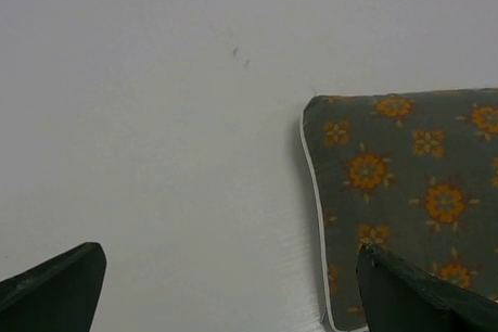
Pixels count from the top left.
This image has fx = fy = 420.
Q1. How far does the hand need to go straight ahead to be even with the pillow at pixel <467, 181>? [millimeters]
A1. Around 93 millimetres forward.

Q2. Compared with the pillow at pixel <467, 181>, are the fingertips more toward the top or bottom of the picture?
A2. The fingertips are nearer the bottom of the picture than the pillow at pixel <467, 181>.

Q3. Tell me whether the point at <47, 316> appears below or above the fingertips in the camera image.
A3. In the camera image, the point at <47, 316> is below the fingertips.

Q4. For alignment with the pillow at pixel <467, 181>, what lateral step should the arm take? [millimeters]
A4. From here, 155 millimetres to the right.

